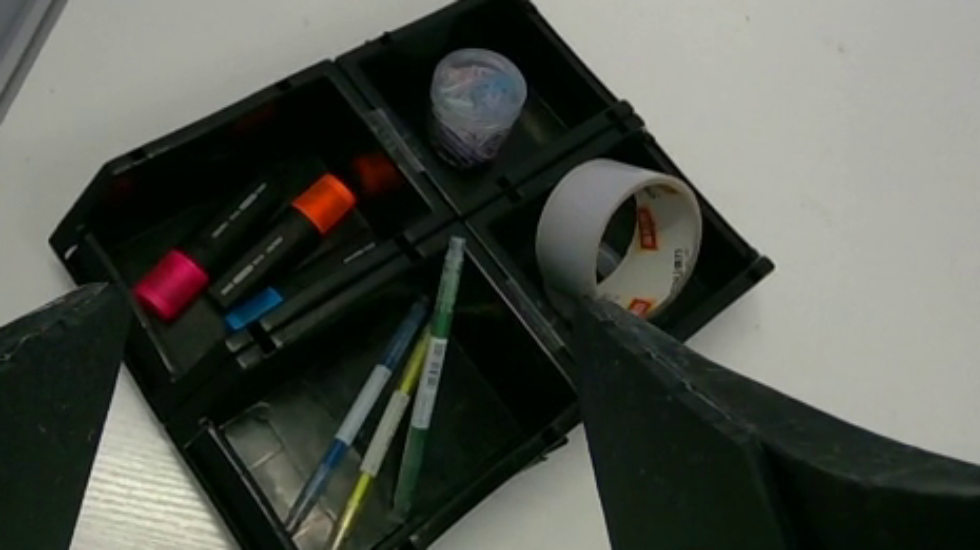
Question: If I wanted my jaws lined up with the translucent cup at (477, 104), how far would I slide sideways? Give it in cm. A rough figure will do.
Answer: 7 cm to the right.

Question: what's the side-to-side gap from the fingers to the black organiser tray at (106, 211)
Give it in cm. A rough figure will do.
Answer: 14 cm to the left.

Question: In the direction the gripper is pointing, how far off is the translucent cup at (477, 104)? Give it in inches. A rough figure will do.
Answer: 12 in.

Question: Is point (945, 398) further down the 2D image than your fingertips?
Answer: Yes.

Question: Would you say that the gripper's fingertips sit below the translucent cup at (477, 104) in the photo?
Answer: Yes.

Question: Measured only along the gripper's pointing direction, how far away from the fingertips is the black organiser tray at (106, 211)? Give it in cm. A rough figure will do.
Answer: 20 cm.

